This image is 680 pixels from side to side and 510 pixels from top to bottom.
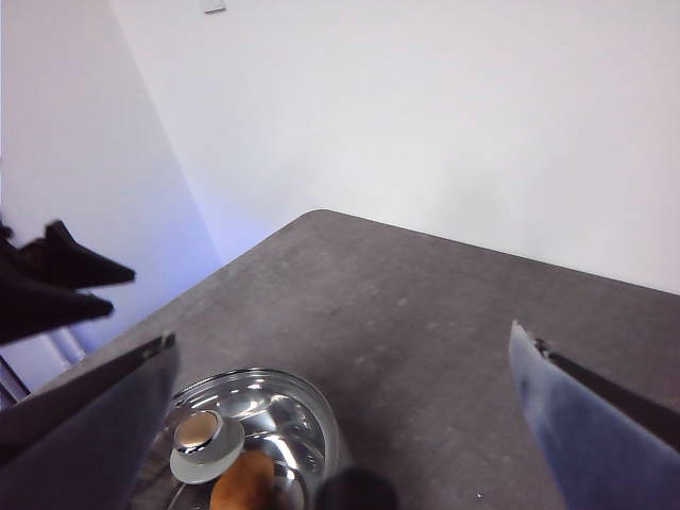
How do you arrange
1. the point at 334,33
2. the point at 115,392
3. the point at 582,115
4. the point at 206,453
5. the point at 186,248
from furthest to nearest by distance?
the point at 186,248 > the point at 334,33 > the point at 582,115 > the point at 115,392 > the point at 206,453

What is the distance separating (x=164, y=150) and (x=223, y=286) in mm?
733

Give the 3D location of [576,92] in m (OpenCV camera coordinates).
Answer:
(0.313, -0.221, 0.663)

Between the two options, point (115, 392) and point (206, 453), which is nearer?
point (206, 453)

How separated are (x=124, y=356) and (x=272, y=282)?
2.838ft

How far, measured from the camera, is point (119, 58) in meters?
1.349

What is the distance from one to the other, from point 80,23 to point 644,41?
1.308 m

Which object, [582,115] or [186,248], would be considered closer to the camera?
[582,115]

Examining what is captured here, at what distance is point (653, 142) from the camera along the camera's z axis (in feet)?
2.061

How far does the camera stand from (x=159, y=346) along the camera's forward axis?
0.098 meters

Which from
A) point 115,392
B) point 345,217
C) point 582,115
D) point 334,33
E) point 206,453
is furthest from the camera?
point 345,217

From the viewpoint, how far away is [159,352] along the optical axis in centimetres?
9.7

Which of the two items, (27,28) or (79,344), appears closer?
(27,28)

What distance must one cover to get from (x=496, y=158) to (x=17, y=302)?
70.1 cm

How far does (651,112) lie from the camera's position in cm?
61.3

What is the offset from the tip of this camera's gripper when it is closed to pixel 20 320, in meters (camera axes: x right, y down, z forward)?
(-0.196, 0.014, 0.154)

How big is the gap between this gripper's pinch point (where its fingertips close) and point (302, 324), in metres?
0.701

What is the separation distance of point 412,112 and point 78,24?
3.208 ft

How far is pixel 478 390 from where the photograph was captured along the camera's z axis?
0.633 metres

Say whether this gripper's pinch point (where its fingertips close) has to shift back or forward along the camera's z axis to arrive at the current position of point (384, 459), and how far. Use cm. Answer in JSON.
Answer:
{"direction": "back", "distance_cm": 3.7}

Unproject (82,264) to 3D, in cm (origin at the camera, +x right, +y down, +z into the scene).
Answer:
(-18.7, 0.7, 33.8)

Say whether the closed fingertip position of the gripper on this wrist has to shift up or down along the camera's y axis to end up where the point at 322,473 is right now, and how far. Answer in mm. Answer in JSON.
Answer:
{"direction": "down", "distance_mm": 187}

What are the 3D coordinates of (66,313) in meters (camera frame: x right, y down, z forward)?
(-0.177, 0.038, 0.302)

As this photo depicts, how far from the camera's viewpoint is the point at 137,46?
1382mm

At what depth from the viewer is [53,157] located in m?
1.305

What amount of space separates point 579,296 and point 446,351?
22.8 cm

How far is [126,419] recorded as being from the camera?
3.37 inches
